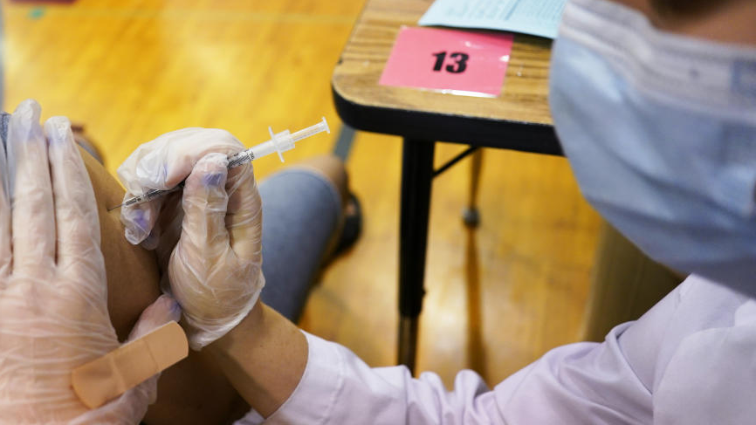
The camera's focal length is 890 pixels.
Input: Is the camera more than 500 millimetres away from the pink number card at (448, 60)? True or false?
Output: True.
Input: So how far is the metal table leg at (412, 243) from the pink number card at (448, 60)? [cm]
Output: 23.6
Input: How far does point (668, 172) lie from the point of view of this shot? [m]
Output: 0.569
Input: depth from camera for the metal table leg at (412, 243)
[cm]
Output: 101.4
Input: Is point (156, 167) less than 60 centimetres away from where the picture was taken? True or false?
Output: False.
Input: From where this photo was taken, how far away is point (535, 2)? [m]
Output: 0.924
